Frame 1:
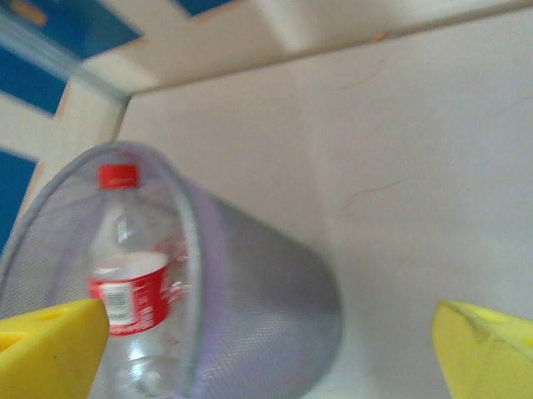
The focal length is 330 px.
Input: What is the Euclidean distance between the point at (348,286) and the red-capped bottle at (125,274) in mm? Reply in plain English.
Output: Going straight from the point at (348,286) to the red-capped bottle at (125,274) covers 271 millimeters.
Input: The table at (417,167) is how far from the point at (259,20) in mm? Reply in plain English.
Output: The point at (259,20) and the table at (417,167) sit about 336 millimeters from each other.
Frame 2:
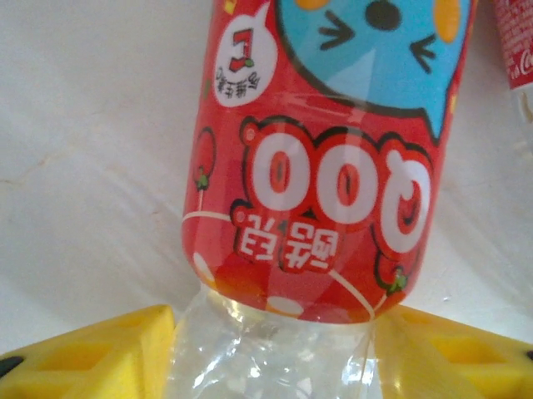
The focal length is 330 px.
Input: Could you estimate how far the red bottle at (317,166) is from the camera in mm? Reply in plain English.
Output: In this image, the depth of the red bottle at (317,166) is roughly 66 millimeters.
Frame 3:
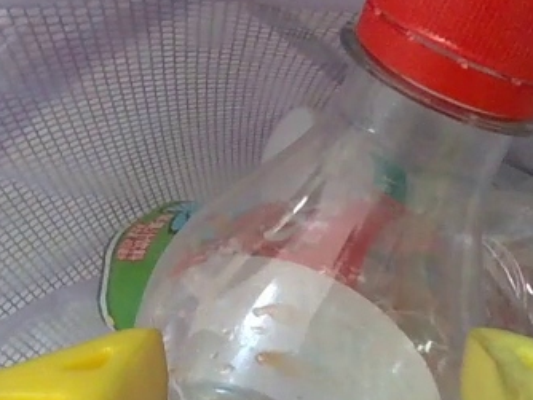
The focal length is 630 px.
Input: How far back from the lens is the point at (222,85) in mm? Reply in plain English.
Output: The z-distance from the camera to the point at (222,85) is 207 millimeters.
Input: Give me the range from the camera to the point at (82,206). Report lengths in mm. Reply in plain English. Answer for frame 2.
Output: Along the camera's viewing axis, the point at (82,206) is 113 millimeters out.
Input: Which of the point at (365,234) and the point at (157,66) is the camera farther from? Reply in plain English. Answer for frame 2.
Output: Of the point at (365,234) and the point at (157,66), the one with the larger depth is the point at (157,66).
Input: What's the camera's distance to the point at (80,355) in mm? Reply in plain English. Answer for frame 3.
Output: The point at (80,355) is at a depth of 85 millimeters.
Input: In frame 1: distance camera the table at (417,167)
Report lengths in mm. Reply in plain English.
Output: The table at (417,167) has a depth from the camera of 400 millimeters.
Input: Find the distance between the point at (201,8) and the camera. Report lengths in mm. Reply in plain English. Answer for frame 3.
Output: In camera coordinates, the point at (201,8) has a depth of 161 millimeters.
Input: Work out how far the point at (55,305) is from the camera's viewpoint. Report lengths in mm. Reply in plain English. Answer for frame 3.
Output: Looking through the camera, the point at (55,305) is about 238 millimeters away.
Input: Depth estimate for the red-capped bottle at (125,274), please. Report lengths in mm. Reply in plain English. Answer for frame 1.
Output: The camera sees the red-capped bottle at (125,274) at a depth of 228 millimeters.
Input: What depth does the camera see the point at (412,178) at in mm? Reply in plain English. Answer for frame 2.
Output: The z-distance from the camera to the point at (412,178) is 68 millimeters.
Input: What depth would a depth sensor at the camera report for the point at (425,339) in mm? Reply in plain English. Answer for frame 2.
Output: Relative to the camera, the point at (425,339) sits at a depth of 69 millimeters.
